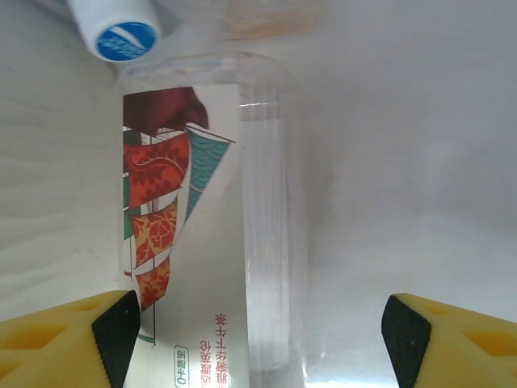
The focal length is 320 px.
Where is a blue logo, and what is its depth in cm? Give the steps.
Pixel: (121, 24)
Endpoints: (97, 41), (155, 41)
Span in pixels = 155 - 97 = 58 px
Actual span: about 2.3 cm
Depth = focal length * actual span / span in pixels = 320 * 2.3 / 58 = 12.7 cm
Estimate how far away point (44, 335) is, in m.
0.07
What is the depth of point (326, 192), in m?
0.13
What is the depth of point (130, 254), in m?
0.09
